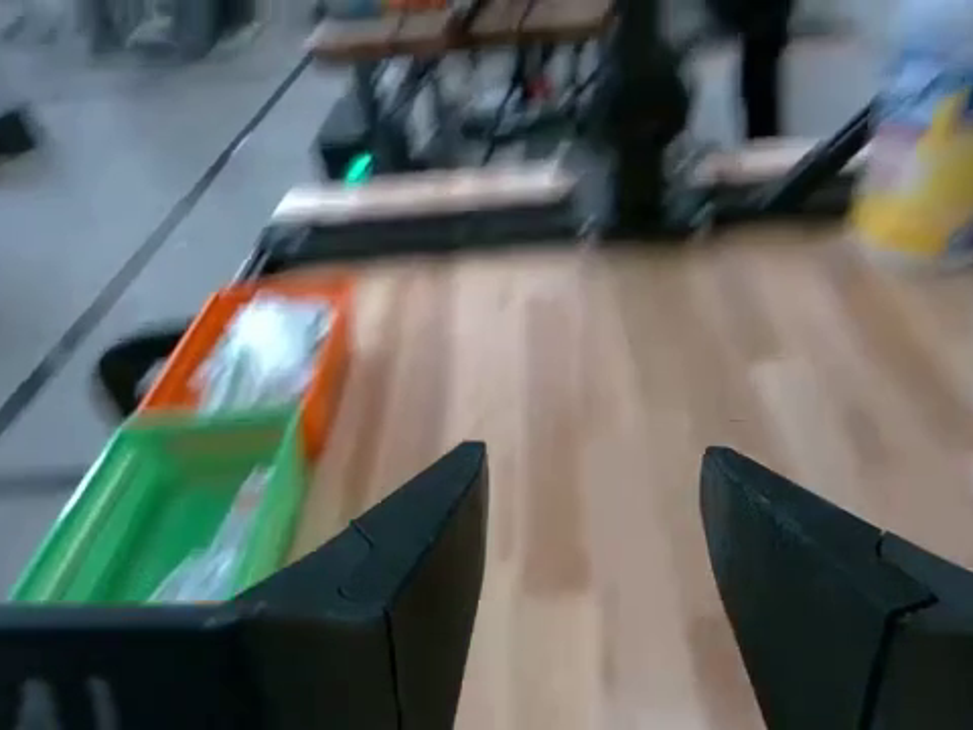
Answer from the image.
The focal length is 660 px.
Question: Bucketing x into two bins where bin 0 is the right half, which does the green basket located at (148, 505) fall in, column 0 or column 1?
Answer: Column 1.

Question: To slide the orange basket located at (329, 286) away from the centre of the photo, which side of it should you push on, left or right?
Answer: Right.

